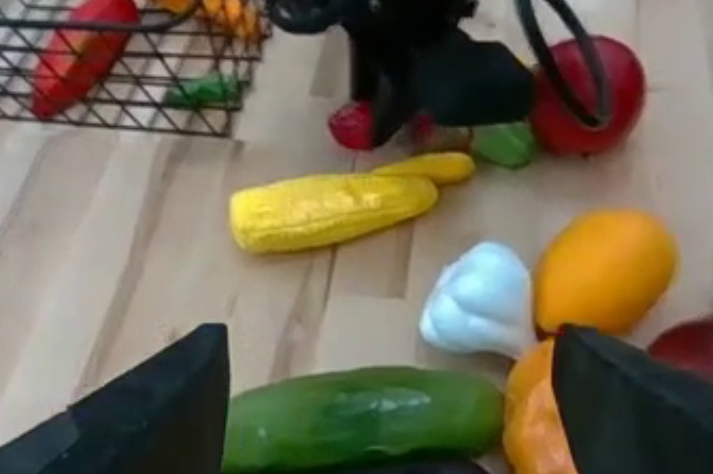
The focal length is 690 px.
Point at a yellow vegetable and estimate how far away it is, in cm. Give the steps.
Pixel: (305, 213)
Opposite edges: (230, 225), (438, 190)
Size in the image = √((438 − 230)² + (225 − 190)²) = 211 px
Physical size ≈ 12.2 cm
Depth = focal length × physical size ÷ size in the image = 690 × 12.2 ÷ 211 = 39.9 cm
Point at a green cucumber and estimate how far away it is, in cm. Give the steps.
Pixel: (356, 417)
Opposite edges: (355, 371), (364, 464)
Size in the image = √((364 − 355)² + (464 − 371)²) = 93 px
Physical size ≈ 4.2 cm
Depth = focal length × physical size ÷ size in the image = 690 × 4.2 ÷ 93 = 31.2 cm
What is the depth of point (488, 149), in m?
0.420
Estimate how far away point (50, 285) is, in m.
0.427
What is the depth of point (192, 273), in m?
0.417
